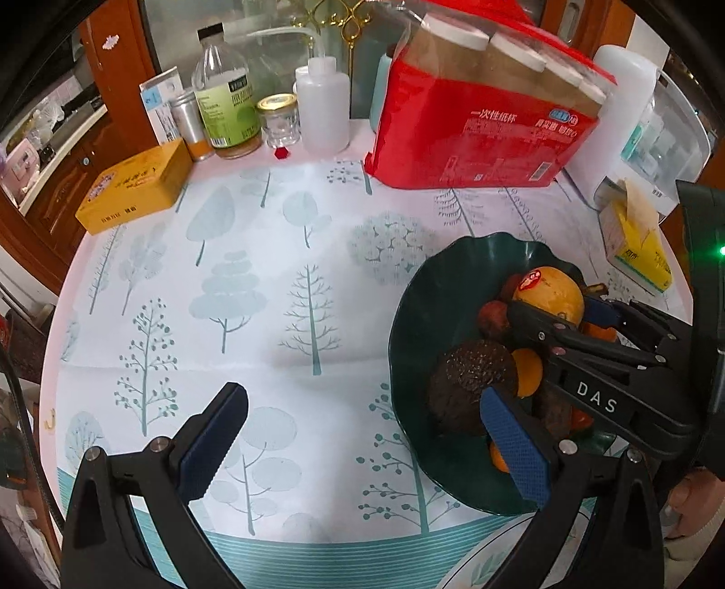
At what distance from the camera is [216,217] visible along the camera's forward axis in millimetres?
265

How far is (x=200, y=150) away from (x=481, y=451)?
475 millimetres

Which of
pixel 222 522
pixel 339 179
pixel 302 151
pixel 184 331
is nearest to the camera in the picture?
pixel 222 522

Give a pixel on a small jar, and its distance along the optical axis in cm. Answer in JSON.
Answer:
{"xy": [281, 120], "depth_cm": 28.5}

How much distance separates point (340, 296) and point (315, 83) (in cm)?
23.6

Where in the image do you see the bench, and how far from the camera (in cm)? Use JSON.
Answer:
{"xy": [254, 281], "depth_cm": 23.2}

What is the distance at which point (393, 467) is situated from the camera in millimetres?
173

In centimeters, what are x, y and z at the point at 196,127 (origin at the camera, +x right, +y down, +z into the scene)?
(-22.1, -24.2, 26.9)

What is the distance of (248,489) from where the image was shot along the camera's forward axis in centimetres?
16.0

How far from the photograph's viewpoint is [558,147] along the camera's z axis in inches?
9.00

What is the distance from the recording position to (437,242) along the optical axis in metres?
0.258

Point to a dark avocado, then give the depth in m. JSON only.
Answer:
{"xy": [471, 385], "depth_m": 0.142}

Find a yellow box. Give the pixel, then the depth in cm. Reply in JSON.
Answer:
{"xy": [136, 190], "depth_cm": 23.6}

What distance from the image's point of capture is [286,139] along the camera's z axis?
31.0 centimetres

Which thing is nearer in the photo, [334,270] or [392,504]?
[392,504]

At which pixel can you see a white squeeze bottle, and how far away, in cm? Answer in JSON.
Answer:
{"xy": [324, 109], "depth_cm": 25.6}

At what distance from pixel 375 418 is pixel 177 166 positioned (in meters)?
0.373

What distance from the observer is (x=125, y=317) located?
0.211 meters

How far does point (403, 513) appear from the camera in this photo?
0.158m

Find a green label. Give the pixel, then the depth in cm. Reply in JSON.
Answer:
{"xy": [224, 95], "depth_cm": 22.4}

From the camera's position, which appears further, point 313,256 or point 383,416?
point 313,256

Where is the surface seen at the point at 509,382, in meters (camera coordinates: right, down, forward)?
(0.090, 0.046, 0.148)

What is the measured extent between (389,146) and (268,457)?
0.940 feet
